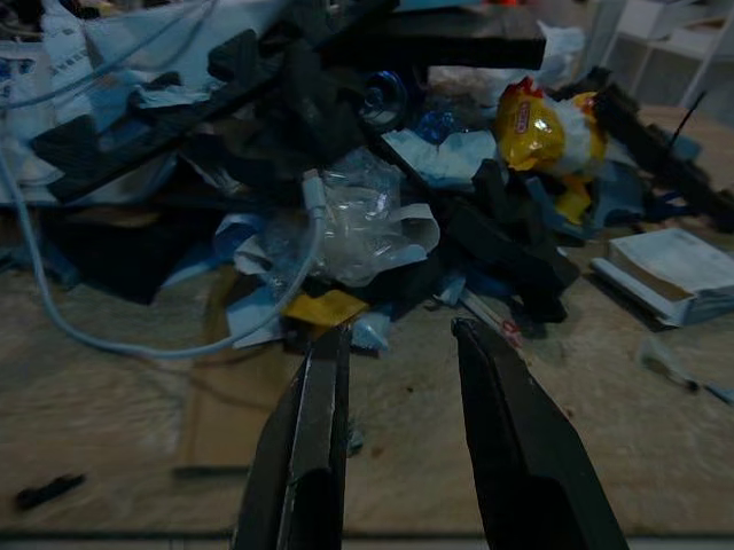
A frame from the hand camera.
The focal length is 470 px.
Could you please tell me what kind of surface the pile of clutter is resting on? A light wooden-looking surface
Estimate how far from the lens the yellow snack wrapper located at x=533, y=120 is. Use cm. The yellow snack wrapper located at x=533, y=120 sits about 31.2 centimeters away.
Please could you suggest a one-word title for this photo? Clutter
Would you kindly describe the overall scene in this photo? A dimly lit work surface is covered with a messy pile of dark pieces, crumpled paper and plastic packaging. A pale cable loops along the left side, and two dark gripper fingers reach in from the bottom edge.
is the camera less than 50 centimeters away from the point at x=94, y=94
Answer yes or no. yes
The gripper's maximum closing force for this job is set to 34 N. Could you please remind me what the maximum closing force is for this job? The maximum closing force is 34 N.
